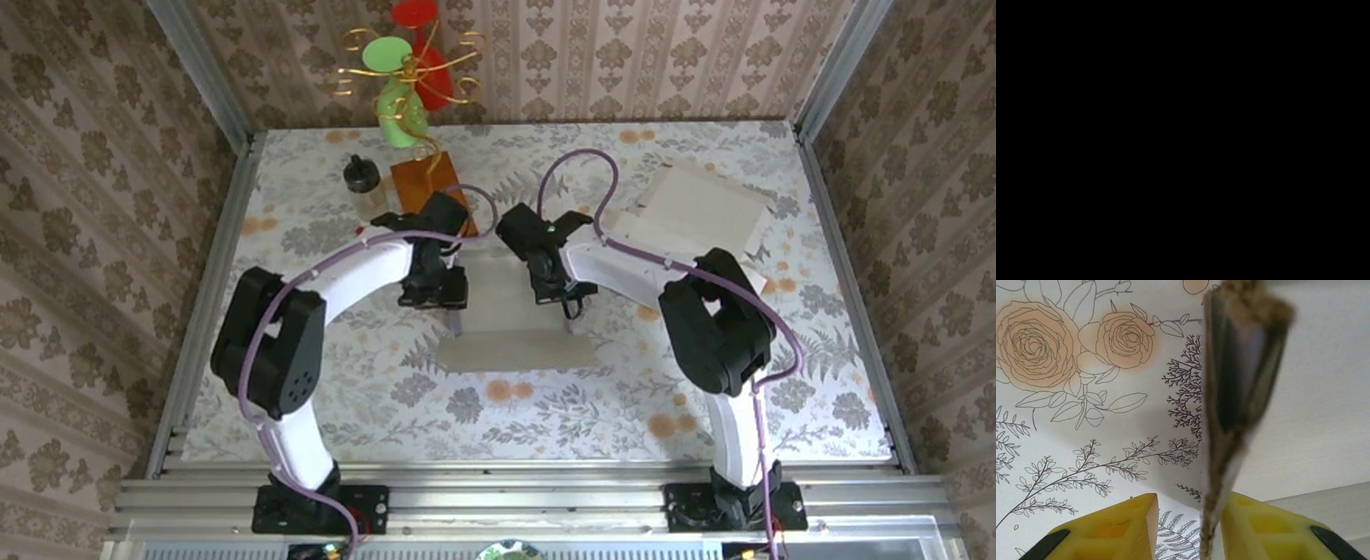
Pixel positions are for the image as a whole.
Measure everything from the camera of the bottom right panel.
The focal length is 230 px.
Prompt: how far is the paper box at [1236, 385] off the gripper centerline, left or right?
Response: Right by 2.4cm

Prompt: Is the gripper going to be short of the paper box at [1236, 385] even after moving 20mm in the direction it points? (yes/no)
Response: Yes

